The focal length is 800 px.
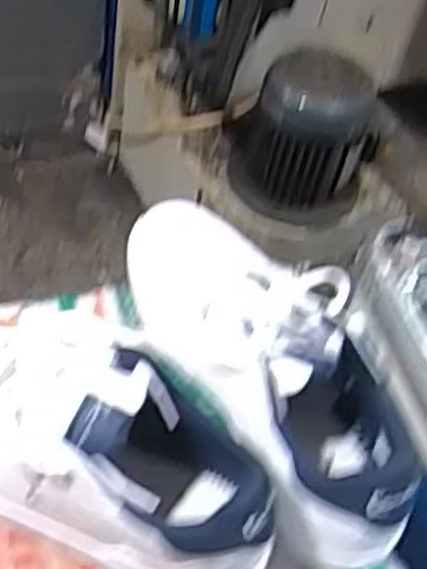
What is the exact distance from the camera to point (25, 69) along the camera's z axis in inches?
63.28

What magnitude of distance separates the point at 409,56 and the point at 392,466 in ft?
5.698

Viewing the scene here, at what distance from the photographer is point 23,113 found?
64.03 inches

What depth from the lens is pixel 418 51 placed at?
1.973m

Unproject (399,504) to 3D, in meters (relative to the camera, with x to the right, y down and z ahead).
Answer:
(0.097, 0.117, 0.443)

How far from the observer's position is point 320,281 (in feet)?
1.702

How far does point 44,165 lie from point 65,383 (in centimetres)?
124.5

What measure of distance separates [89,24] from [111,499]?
133.9cm

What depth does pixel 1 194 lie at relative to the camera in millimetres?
1598

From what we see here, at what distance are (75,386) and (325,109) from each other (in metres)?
0.806

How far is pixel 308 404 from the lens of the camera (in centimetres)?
55.5

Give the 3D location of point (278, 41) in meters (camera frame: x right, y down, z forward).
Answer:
(0.101, -0.391, 1.302)

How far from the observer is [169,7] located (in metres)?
1.252

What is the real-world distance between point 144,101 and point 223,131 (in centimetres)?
21.0

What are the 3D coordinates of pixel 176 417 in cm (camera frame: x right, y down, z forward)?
(-2.3, 7.7, 46.7)

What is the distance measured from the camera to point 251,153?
130.2 centimetres

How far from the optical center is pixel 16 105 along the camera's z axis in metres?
1.624
